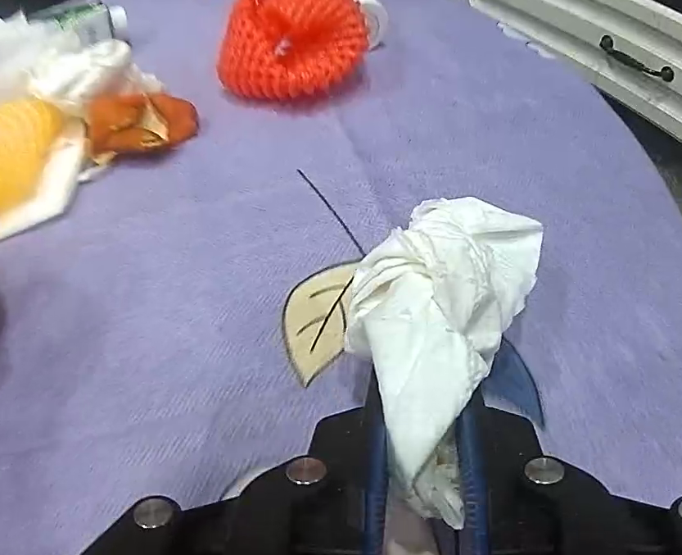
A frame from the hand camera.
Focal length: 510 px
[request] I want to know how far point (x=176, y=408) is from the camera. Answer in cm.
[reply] 15.1cm
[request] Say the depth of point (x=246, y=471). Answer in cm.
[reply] 13.7cm
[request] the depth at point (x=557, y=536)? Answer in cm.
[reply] 6.4cm
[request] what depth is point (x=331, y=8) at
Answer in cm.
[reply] 24.2cm
